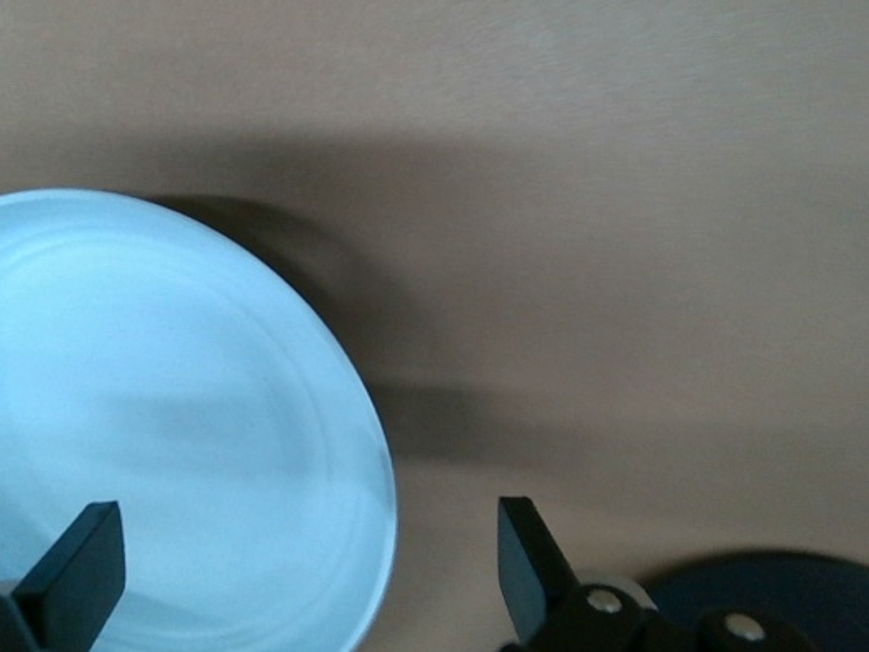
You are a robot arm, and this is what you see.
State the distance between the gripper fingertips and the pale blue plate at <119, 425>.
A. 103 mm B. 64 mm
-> A
